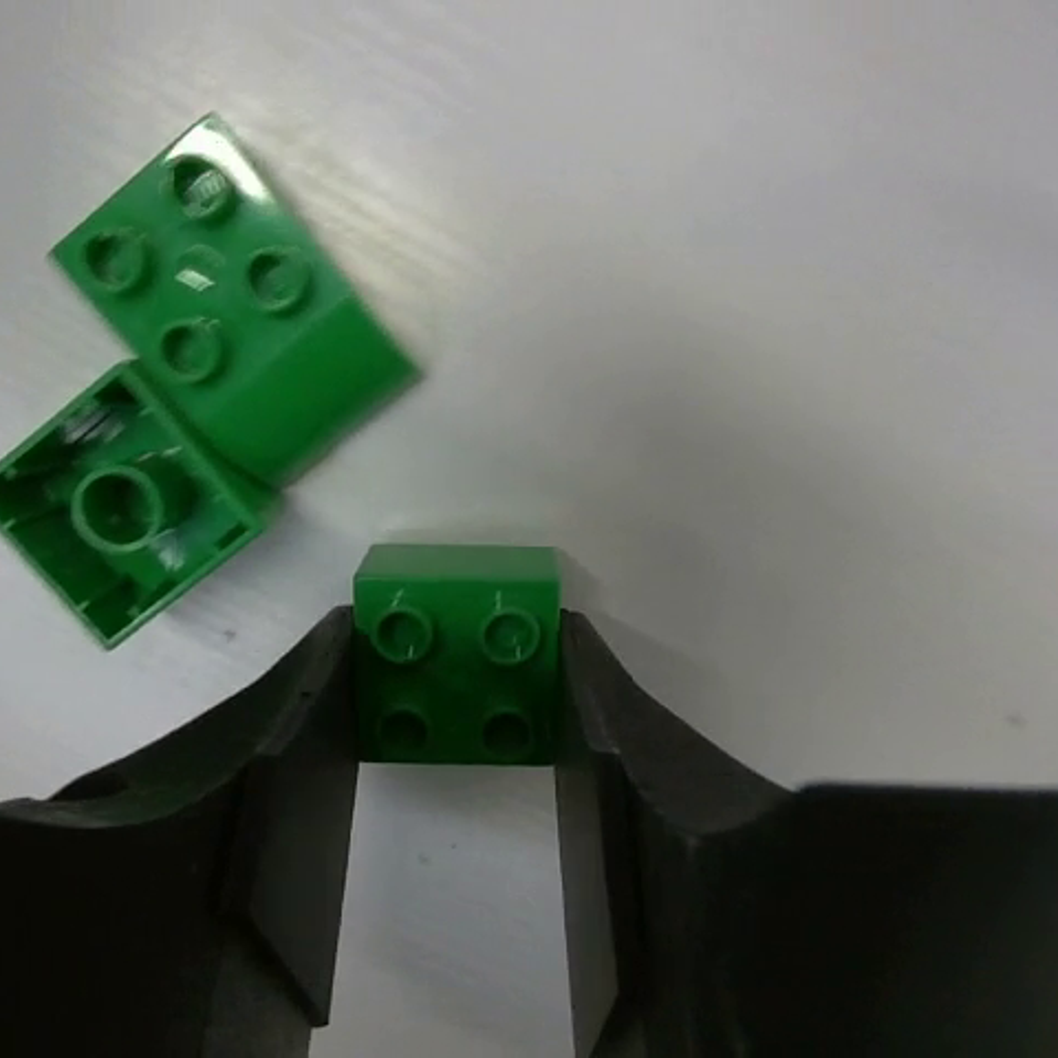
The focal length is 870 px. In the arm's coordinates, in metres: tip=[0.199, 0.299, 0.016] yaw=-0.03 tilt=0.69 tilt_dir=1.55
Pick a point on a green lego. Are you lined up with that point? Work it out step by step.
Green lego: at (113, 501)
Where the gripper would land, going straight down: (459, 633)
Offset right in the picture ≈ -0.051 m
Offset up in the picture ≈ 0.025 m
Picture right, in the arm's axes = (cos(yaw), sin(yaw)) = (cos(-0.03), sin(-0.03)) = (1.000, -0.030)
Picture up, in the arm's axes = (-sin(yaw), cos(yaw)) = (0.030, 1.000)
Move = offset right × picture right + offset up × picture up = -0.051 × (1.000, -0.030) + 0.025 × (0.030, 1.000) = (-0.050, 0.027) m
Goal = tip + move = (0.199, 0.299) + (-0.050, 0.027) = (0.149, 0.326) m
Length of the move = √((-0.050)² + 0.027²) = 0.057 m
Lined up (within 0.02 m)? 0.057 ≥ 0.02, so no
